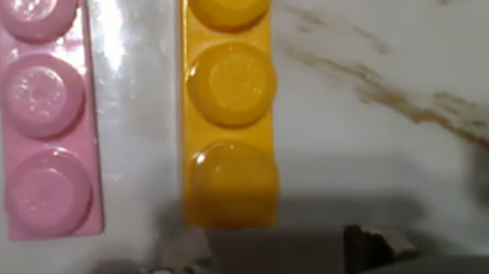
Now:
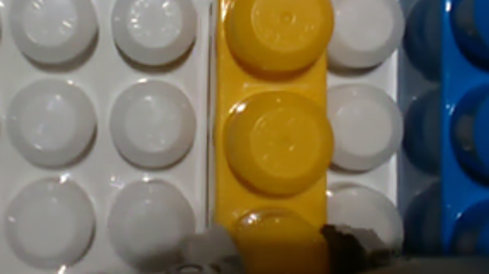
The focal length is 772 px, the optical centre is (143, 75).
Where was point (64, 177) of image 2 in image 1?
out of view
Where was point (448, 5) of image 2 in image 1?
out of view
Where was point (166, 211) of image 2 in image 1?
out of view
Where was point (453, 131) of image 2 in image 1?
out of view
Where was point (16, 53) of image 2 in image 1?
out of view
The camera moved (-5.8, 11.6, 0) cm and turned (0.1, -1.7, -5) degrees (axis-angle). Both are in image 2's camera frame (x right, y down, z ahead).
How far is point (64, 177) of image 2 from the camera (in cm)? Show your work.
Match in image 1: out of view, so can't triangulate
Estimated depth ≈ 25.5 cm
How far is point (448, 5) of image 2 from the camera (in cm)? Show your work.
Match in image 1: out of view, so can't triangulate
Estimated depth ≈ 22.0 cm
